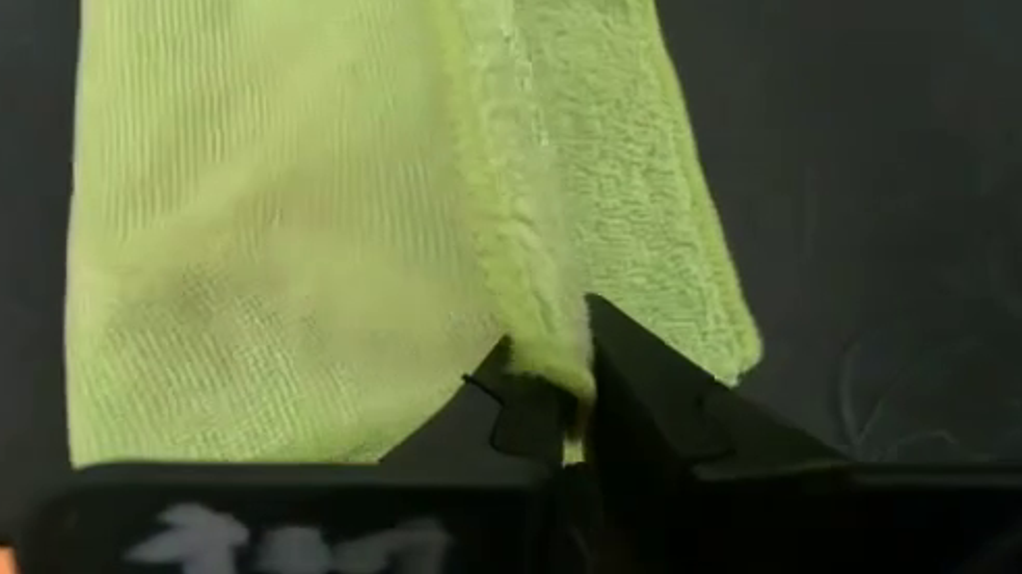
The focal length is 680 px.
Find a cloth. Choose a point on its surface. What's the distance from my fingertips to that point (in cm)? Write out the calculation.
Where the fingertips would meet: at (567, 322), depth ≈ 10.9 cm
Cloth: at (385, 159), depth ≈ 15.6 cm
Forward = object depth - fingertip depth = 15.6 - 10.9 = 4.7 cm
Right of the fingertips ≈ -3.7 cm
Down from the fingertips ≈ -3.0 cm
Straight-line distance = √(forward² + right² + down²) = √(4.7² + (-3.7)² + (-3.0)²) = 6.7 cm
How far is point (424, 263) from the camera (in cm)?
14.6
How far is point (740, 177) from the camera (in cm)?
16.5
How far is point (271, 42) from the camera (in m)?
0.17
